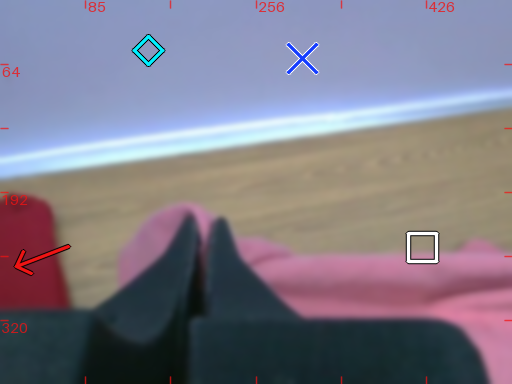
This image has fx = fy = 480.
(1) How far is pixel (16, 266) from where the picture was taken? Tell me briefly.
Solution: Roughly 50.4cm from the viewpoint.
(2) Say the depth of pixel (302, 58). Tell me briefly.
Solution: Estimated at 59.7cm.
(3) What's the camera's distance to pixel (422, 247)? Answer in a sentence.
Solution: The camera is 58.2cm from pixel (422, 247).
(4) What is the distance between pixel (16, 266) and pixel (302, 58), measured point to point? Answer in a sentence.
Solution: My estimate is 41.4cm.
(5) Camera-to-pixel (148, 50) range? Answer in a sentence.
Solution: The camera is 53.2cm from pixel (148, 50).
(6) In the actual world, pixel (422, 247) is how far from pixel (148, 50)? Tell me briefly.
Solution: Around 39.5cm, point to point.
